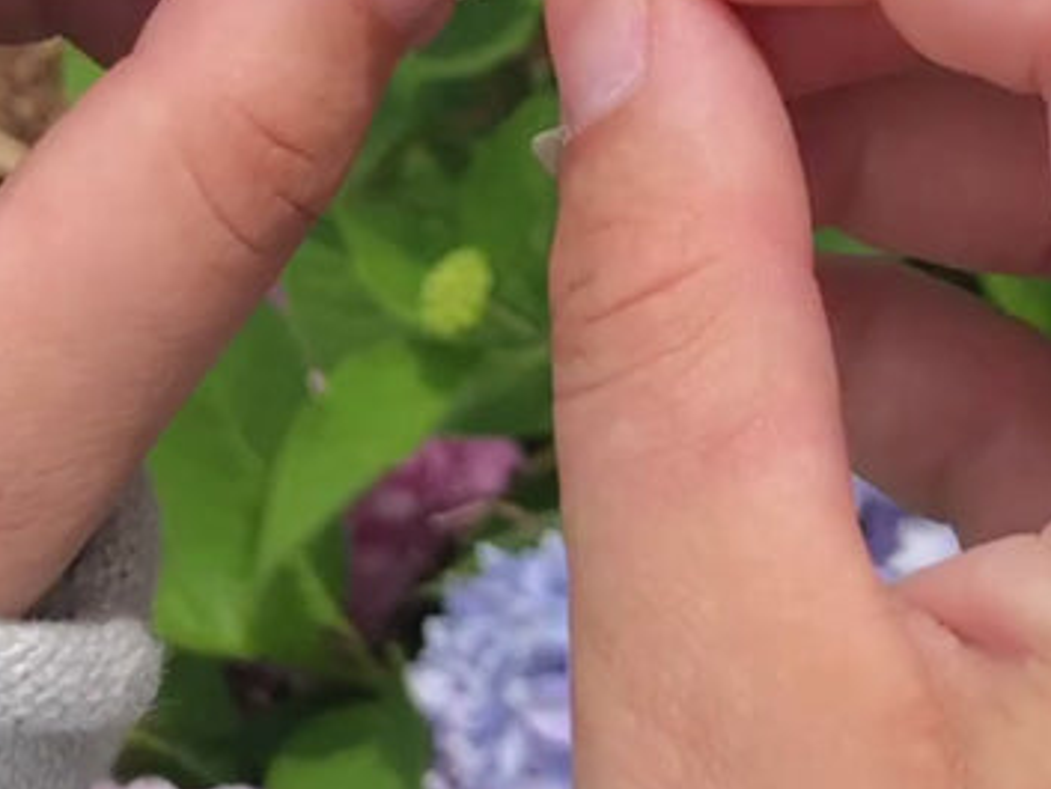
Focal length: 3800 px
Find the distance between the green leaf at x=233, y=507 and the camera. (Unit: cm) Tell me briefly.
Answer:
Roughly 98.5 centimeters from the viewpoint.
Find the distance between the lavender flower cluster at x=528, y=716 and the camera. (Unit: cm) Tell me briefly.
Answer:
Roughly 85.3 centimeters from the viewpoint.
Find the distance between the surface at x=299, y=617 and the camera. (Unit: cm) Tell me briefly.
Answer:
Roughly 97.8 centimeters from the viewpoint.
